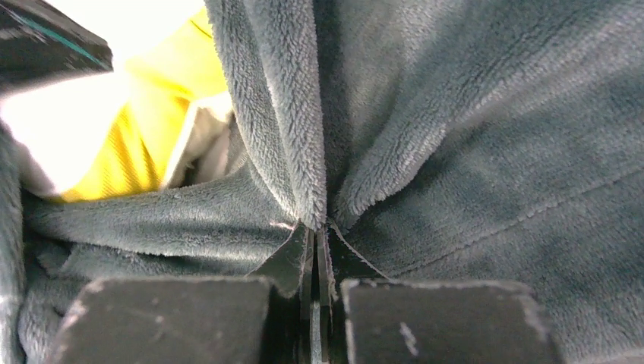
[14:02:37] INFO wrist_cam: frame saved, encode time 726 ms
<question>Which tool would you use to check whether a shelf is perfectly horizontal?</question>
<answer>A spirit level</answer>
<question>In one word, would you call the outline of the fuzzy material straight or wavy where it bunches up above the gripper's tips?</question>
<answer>Wavy</answer>
<question>What's the distance from my viewpoint to the point at (473, 272), in cm?</question>
<answer>11.5 cm</answer>
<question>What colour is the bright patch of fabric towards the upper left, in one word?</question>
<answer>Yellow</answer>
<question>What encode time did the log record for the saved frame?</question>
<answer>726 ms</answer>
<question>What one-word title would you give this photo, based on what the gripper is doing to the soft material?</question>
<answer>Pinching</answer>
